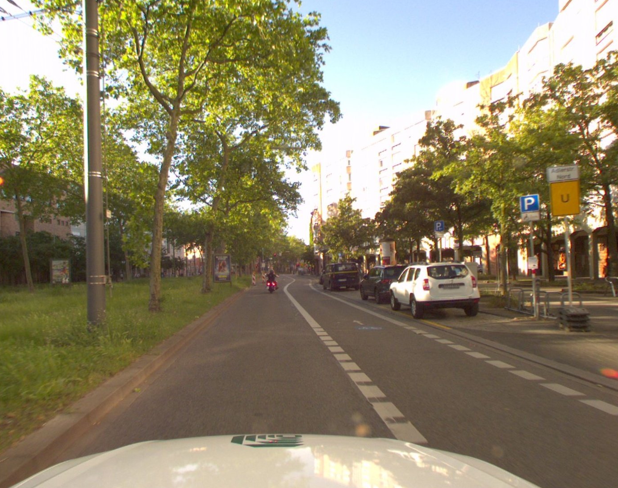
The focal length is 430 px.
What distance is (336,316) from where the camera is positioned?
13806 mm

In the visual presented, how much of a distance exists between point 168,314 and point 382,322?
598 cm

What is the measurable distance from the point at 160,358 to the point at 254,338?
280 centimetres

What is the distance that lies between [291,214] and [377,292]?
1771cm

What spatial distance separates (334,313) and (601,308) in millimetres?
7670

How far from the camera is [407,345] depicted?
333 inches

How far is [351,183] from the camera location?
73485 millimetres

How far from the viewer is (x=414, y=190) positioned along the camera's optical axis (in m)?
21.0

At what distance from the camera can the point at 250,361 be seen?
6.90 m

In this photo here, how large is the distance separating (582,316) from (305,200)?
23593mm

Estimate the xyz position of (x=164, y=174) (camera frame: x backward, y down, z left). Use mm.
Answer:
(-13037, -2116, 4484)

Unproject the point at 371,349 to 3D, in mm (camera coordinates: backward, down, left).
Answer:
(-7986, 1922, -1097)

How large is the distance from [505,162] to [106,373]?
12723 millimetres

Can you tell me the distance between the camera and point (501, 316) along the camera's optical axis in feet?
41.4

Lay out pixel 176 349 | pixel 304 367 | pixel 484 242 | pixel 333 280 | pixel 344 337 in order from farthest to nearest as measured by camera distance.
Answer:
pixel 484 242
pixel 333 280
pixel 344 337
pixel 176 349
pixel 304 367

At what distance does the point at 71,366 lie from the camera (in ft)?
17.7

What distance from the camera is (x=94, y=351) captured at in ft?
20.7

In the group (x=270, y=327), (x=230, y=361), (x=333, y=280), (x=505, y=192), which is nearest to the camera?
(x=230, y=361)

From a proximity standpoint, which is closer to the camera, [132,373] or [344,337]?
[132,373]

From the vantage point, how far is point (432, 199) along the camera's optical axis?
72.2 ft

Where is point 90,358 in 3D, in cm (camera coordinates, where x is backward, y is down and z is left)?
(-581, 162, 315)

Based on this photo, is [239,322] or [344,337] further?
[239,322]

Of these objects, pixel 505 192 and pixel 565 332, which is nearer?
pixel 565 332
